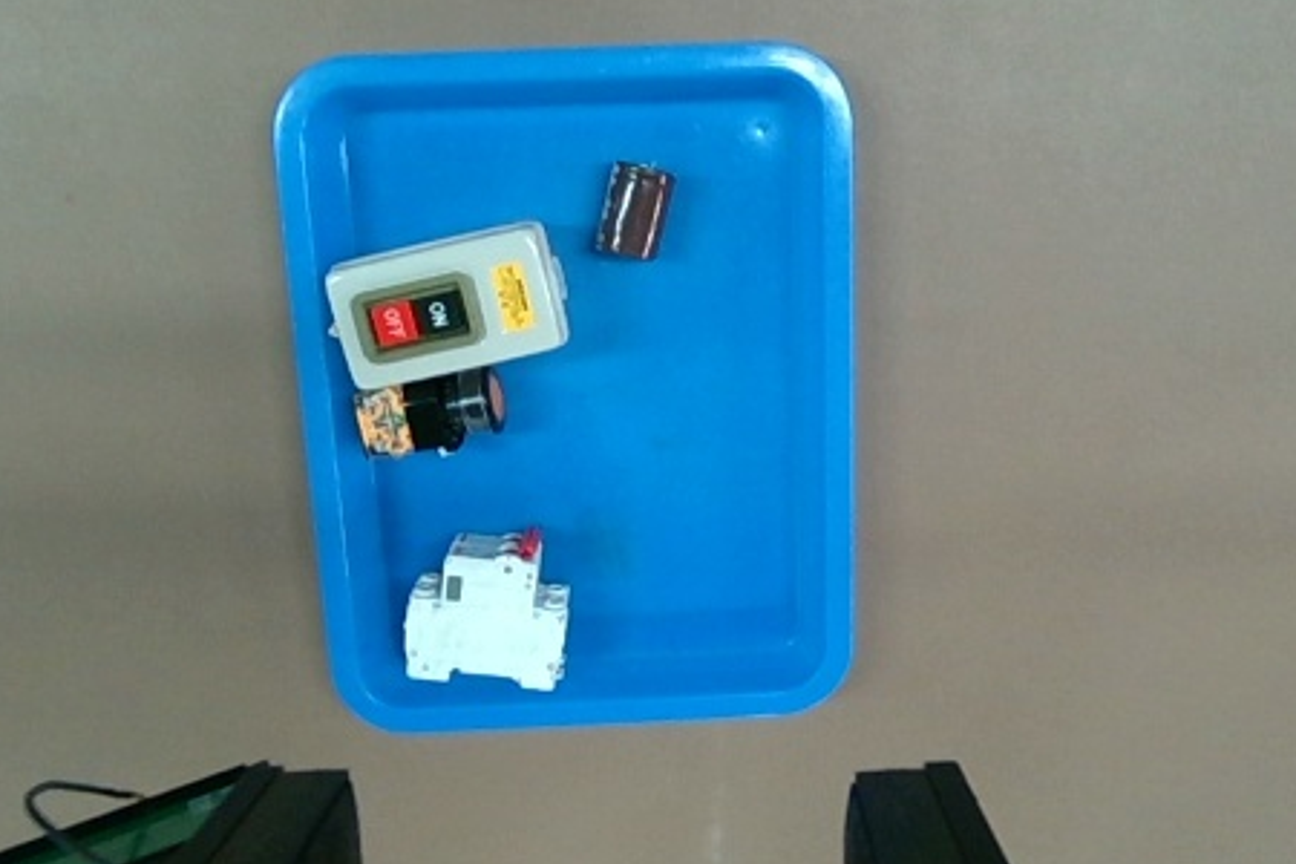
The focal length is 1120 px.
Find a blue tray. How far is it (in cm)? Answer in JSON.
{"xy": [675, 447], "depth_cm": 57.0}
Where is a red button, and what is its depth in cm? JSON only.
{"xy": [393, 318], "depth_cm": 49.5}
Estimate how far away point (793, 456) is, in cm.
57.2
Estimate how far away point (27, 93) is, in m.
0.52
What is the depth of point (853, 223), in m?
0.55
